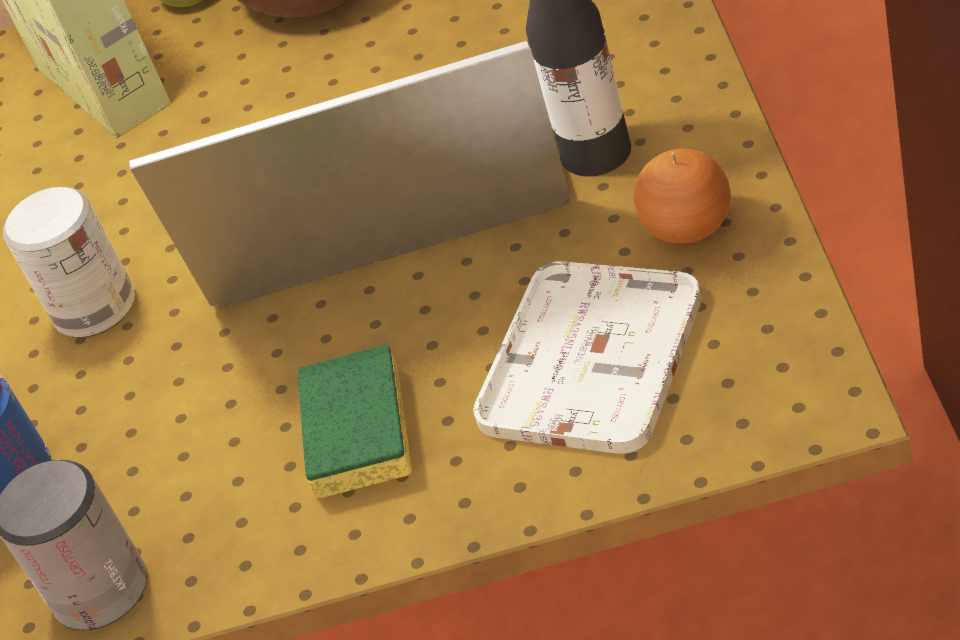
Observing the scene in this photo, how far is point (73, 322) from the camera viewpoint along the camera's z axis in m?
1.550

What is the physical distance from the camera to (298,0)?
1.750 meters

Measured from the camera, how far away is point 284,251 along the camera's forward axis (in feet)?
4.946

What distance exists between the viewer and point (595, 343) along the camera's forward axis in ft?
4.658

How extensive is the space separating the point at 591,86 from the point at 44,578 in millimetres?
568

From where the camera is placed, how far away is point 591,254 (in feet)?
4.897

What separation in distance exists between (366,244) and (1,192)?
1.361 ft

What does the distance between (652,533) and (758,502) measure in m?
0.077

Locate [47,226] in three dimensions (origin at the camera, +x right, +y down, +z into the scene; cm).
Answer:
(-34.6, -7.5, 150.3)

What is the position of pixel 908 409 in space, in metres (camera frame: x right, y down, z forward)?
(0.568, 0.119, 2.490)

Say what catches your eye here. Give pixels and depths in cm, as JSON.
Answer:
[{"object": "sponge", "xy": [353, 422], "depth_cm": 138.8}]

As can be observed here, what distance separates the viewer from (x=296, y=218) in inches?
58.15

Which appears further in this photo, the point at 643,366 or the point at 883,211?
the point at 883,211

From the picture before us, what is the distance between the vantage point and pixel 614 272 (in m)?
1.459

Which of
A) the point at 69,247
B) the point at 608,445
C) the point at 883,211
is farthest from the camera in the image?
the point at 883,211

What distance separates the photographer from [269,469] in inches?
55.67

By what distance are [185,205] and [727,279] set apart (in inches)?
16.47

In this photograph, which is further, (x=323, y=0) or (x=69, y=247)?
(x=323, y=0)
